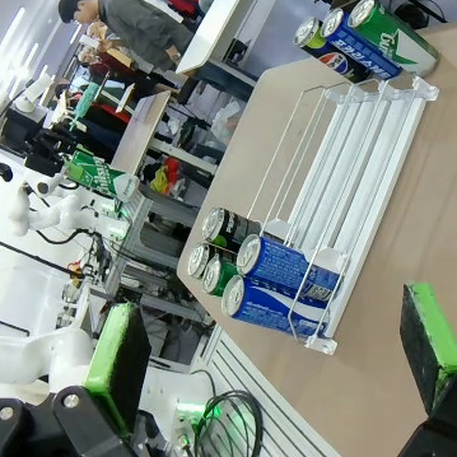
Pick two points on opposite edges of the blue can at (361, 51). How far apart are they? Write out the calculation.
Physical size: about 13.6 cm
Opposite edges: (326, 17), (389, 78)
Size in the image = sqrt((389 - 326)^2 + (78 - 17)^2) = 88 px
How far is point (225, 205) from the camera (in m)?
1.059
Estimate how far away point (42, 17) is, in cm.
384.2
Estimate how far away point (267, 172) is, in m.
0.935
